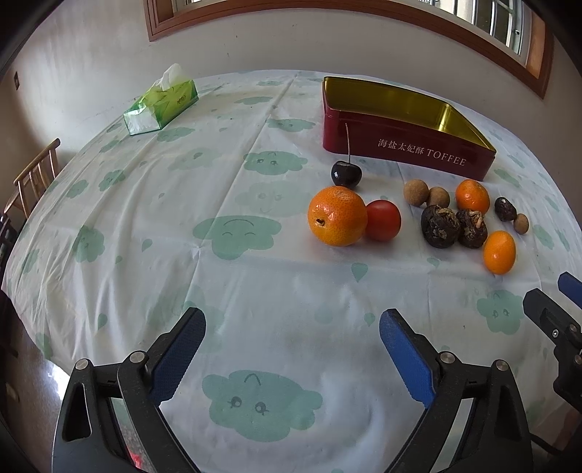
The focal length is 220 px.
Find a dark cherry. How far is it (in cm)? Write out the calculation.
Pixel: (346, 174)
Opposite edges: (331, 170), (361, 178)
Size in pixels = sqrt((361 - 331)^2 + (178 - 170)^2) = 31 px
Actual size ≈ 2.7 cm
Distance from the camera = focal length * actual size / size in pixels = 220 * 2.7 / 31 = 19.2 cm
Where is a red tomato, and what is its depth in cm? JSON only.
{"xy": [382, 227], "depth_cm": 15.1}
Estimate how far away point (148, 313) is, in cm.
13.2
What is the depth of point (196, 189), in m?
0.202
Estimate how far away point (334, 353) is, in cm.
11.9
